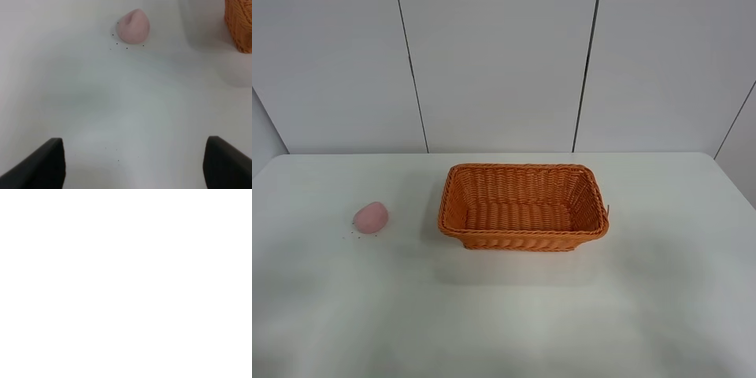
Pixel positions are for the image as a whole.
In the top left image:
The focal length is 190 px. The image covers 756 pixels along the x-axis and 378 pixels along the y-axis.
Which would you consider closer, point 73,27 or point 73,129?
point 73,129

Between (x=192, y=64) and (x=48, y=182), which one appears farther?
(x=192, y=64)

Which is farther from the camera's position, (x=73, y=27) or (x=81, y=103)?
(x=73, y=27)

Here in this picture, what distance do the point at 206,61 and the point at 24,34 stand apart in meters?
0.434

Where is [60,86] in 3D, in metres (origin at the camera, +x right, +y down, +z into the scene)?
(-0.133, 0.002, 0.401)

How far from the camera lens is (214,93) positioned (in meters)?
0.386

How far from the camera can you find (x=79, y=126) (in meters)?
0.356

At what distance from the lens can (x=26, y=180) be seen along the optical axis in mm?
68

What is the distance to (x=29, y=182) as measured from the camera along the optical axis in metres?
0.069

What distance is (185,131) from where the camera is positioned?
0.347 metres

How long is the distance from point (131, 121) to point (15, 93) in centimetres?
24.1

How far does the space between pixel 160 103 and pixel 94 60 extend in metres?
0.173

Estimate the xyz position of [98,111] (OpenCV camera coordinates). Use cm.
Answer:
(-5.2, 4.9, 37.1)

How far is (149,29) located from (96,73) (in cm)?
16.8

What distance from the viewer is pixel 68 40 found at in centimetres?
46.6

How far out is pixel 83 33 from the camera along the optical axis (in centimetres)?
47.7

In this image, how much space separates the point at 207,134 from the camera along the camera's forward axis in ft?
1.128
